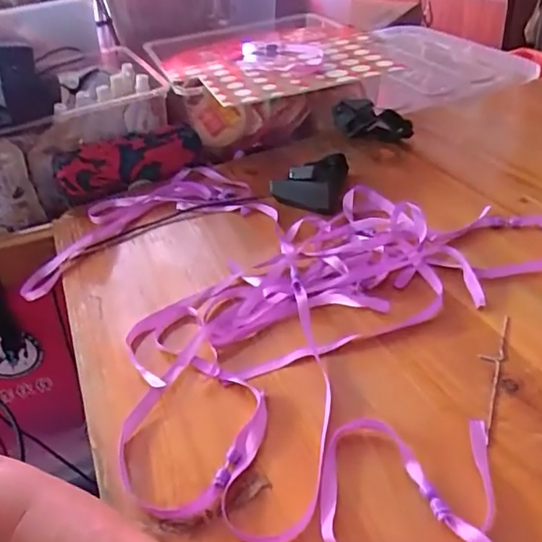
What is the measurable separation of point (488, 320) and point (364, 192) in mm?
216

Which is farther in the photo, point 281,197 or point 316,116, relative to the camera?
point 316,116

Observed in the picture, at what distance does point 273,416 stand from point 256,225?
10.85 inches

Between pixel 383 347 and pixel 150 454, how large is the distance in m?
0.189

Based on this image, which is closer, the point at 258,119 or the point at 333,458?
the point at 333,458

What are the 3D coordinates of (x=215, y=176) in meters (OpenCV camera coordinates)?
(-0.070, -0.119, 0.686)

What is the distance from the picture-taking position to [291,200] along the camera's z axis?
591 mm

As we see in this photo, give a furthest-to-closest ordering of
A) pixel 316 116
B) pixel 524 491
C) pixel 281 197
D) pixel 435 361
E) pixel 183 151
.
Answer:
pixel 316 116, pixel 183 151, pixel 281 197, pixel 435 361, pixel 524 491

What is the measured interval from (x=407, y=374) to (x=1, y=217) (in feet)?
1.839

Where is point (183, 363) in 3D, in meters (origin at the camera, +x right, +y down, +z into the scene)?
(-0.068, 0.072, 0.423)

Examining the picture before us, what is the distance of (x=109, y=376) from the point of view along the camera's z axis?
0.433m

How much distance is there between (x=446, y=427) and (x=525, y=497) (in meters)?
0.059

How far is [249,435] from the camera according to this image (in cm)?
35.9

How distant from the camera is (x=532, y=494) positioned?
1.030ft

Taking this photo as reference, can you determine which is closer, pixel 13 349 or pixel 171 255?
pixel 171 255

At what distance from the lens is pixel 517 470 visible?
32.6 cm

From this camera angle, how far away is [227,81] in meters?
0.693

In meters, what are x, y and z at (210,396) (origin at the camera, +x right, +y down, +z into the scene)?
(-0.045, 0.094, 0.404)

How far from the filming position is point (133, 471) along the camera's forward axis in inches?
14.36

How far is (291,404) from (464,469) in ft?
0.392

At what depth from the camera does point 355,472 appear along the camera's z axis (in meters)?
0.338

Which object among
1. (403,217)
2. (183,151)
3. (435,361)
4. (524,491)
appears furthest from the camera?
(183,151)

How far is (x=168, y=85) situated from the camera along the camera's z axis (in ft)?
2.286
